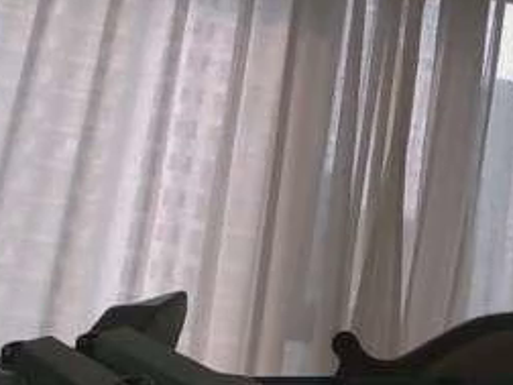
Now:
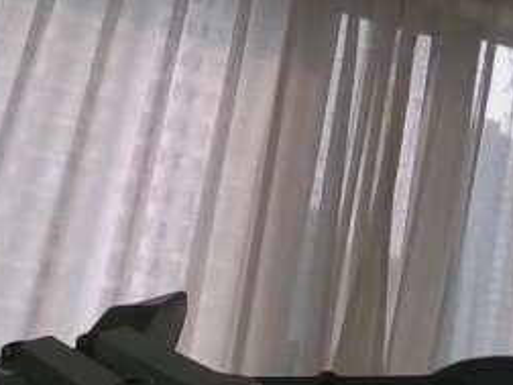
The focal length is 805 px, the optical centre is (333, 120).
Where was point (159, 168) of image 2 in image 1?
[174, 137]
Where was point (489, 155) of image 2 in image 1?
[501, 114]
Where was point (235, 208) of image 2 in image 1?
[249, 175]
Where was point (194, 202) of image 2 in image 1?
[208, 170]
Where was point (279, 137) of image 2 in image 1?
[291, 103]
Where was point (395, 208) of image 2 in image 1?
[409, 170]
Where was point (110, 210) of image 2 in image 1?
[126, 181]
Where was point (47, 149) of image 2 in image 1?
[61, 122]
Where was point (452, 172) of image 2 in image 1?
[465, 132]
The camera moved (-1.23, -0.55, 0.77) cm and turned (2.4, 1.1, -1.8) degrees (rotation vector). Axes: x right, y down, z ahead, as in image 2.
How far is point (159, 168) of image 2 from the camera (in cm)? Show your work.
Match in image 1: (174, 137)
Lens distortion: small
With the camera's turn undone = (174, 137) rotated by (-2.4, -1.1, 1.8) degrees = (157, 166)
Disparity in x = 157 − 159 = -2 px, too small to triangulate
Estimated depth ≈ 243.6 cm
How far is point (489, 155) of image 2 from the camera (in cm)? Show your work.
Match in image 1: (501, 114)
Lens distortion: small
With the camera's turn undone = (501, 114) rotated by (-2.4, -1.1, 1.8) degrees = (485, 153)
Disparity in x = 485 − 489 = -4 px, too small to triangulate
Estimated depth ≈ 278.1 cm
